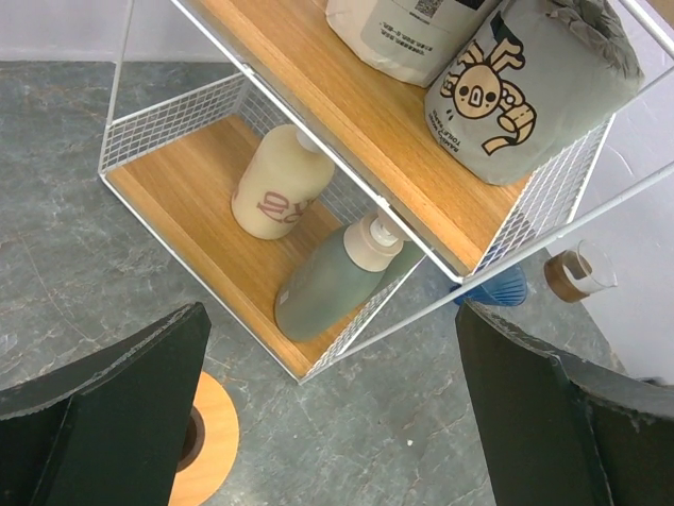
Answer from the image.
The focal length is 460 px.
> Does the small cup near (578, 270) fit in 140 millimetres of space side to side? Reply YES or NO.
YES
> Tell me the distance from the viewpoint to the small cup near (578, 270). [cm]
about 62.9 centimetres
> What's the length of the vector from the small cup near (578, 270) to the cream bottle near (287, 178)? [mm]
about 437 millimetres
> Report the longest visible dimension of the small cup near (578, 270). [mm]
about 96 millimetres
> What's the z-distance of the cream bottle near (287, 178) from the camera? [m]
about 0.432 metres
